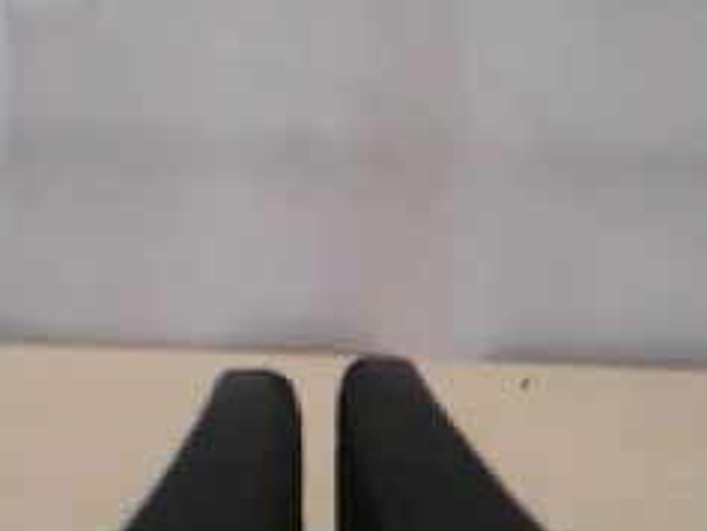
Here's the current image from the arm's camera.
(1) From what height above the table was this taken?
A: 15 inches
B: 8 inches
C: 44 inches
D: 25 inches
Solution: A
